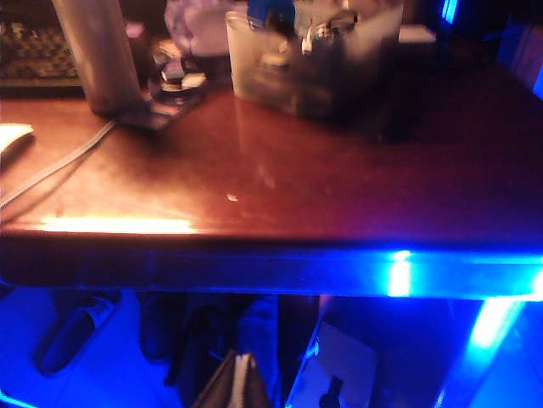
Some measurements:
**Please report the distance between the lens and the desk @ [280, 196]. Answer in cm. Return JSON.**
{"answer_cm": 32.7}

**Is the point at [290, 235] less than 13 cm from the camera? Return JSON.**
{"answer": false}

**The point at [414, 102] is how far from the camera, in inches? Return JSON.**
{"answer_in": 18.6}

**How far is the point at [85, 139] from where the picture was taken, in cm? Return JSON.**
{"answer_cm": 42.0}

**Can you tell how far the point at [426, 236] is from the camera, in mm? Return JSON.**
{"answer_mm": 284}

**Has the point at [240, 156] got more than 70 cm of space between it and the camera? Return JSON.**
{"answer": false}

